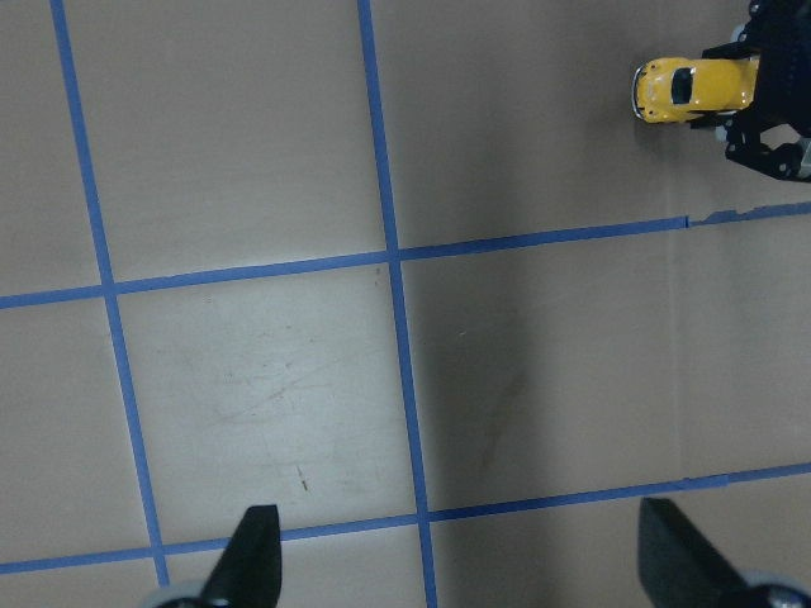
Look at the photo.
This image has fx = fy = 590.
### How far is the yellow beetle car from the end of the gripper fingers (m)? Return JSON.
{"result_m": 0.395}

